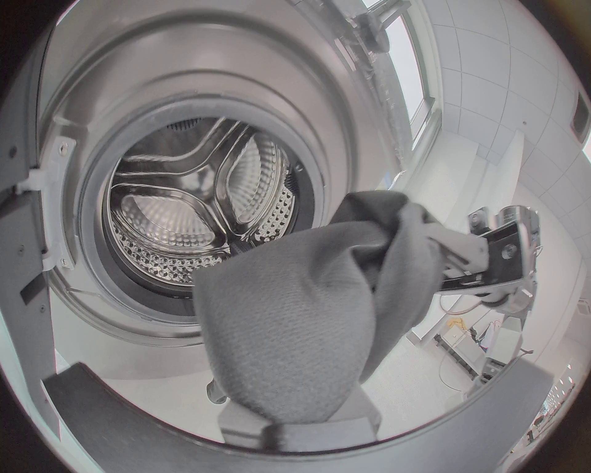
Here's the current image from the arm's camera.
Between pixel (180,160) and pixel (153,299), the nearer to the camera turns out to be pixel (153,299).
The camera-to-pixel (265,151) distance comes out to 43.1cm.
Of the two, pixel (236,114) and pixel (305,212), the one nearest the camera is pixel (236,114).
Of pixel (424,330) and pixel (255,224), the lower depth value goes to pixel (255,224).
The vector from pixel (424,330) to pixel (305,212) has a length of 191.6cm.
